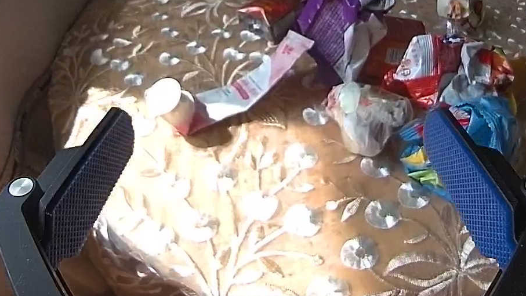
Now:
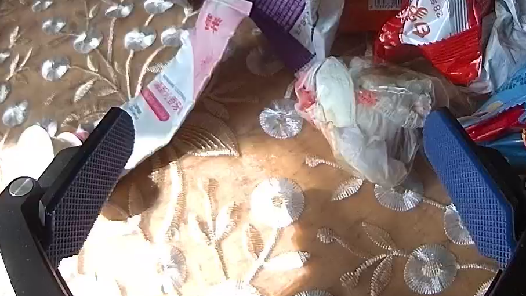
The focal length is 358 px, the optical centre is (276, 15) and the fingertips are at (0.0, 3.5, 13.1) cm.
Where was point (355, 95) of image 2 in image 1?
[359, 99]
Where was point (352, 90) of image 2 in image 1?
[358, 97]
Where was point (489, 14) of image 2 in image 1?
[453, 72]
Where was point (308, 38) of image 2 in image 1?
[343, 71]
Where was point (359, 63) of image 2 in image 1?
[369, 86]
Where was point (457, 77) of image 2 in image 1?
[421, 102]
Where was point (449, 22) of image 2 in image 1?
[421, 69]
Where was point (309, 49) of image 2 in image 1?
[342, 78]
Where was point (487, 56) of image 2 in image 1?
[442, 94]
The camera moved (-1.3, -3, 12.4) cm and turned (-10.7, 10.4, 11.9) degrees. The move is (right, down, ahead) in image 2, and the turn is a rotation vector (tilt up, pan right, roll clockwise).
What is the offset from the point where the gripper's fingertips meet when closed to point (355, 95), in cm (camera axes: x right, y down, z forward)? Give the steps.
Same point in image 1: (359, 99)
Lens distortion: small
With the camera's turn undone = (359, 99) rotated by (10.7, -10.4, -11.9) degrees = (300, 18)
Shift in y = 18 − 95 = -77 px
Pixels from centre = 18 − 15 = 3 px
Depth = (focal length × move down − pixels from centre × move ahead) / shift = (358 × (-3) − 3 × 12.4) / (-77) = (-1074 − 37.2) / (-77) = -1111.2 / (-77) = 14.4 cm
Right of the camera = (x − centre x) × depth / focal length = (355 − 276) × 14.4 / 358 = 3.2 cm
Down from the camera = (y − centre y) × depth / focal length = (95 − 15) × 14.4 / 358 = 3.2 cm
Offset = (right, down, depth) − fingertips = (3.2, 3.2, 14.4) − (0.0, 3.5, 13.1) = (3.2, -0.3, 1.3) cm
Would closing now pinch that exact spot? maybe
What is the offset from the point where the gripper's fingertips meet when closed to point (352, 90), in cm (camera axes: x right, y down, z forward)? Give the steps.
Same point in image 1: (358, 97)
Lens distortion: small
With the camera's turn undone = (358, 97) rotated by (10.7, -10.4, -11.9) degrees = (298, 17)
Shift in y = 17 − 90 = -73 px
Pixels from centre = 17 − 15 = 2 px
Depth = (focal length × move down − pixels from centre × move ahead) / shift = (358 × (-3) − 2 × 12.4) / (-73) = (-1074 − 24.8) / (-73) = -1098.8 / (-73) = 15.1 cm
Right of the camera ≈ 3.3 cm
Down from the camera ≈ 3.2 cm
Offset = (right, down, depth) − fingertips = (3.3, 3.2, 15.1) − (0.0, 3.5, 13.1) = (3.3, -0.3, 2.0) cm
Would closing now pinch that exact spot? no
